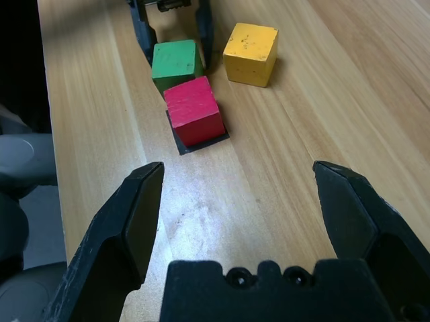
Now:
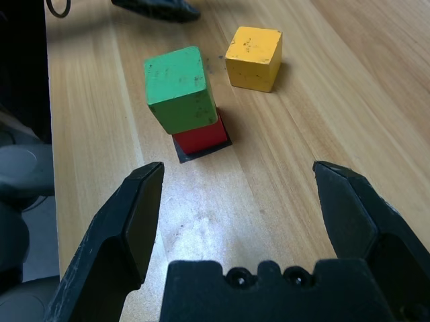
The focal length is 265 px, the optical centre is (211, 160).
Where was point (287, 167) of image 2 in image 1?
[281, 159]
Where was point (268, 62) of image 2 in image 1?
[265, 59]
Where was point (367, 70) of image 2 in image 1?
[357, 67]
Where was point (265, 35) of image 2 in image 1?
[262, 32]
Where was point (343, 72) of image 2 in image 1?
[335, 68]
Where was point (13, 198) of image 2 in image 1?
[9, 188]
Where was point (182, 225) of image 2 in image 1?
[183, 214]
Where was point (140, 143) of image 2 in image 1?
[140, 136]
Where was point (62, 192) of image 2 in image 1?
[65, 182]
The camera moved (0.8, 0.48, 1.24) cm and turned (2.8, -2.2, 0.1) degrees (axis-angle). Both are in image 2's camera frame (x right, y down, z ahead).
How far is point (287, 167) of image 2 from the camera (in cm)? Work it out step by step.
In image 1: (281, 159)
Lens distortion: small
Corrected for the turn = (281, 159) rotated by (-2.8, 2.2, -0.1) degrees = (292, 172)
Shift in x = 292 − 287 = 5 px, too small to triangulate
Depth by eye ≈ 21.5 cm
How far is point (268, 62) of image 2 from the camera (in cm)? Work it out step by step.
In image 1: (265, 59)
Lens distortion: small
Corrected for the turn = (265, 59) rotated by (-2.8, 2.2, -0.1) degrees = (274, 73)
Shift in y = 73 − 62 = 11 px
Pixels from centre = 73 − 160 = -87 px
Depth = (focal length × move down − pixels from centre × move ahead) / shift = (265 × 0.48 − (-87) × 1.24) / 11 = (127.2 − (-107.88)) / 11 = 235.08 / 11 = 21.4 cm
